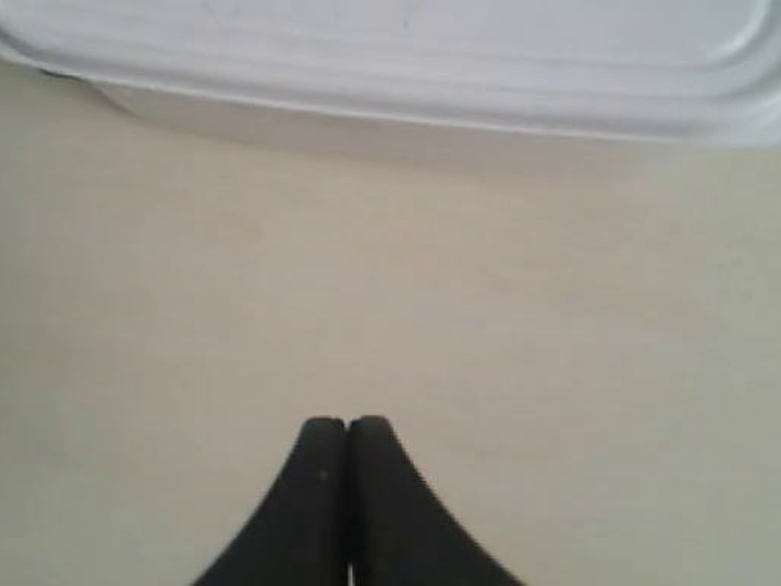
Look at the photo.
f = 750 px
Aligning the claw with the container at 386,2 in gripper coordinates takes 0.3 inches to the right and 2.8 inches up.
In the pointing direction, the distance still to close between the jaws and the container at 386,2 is 2.3 inches.
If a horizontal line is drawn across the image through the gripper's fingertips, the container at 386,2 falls above it.
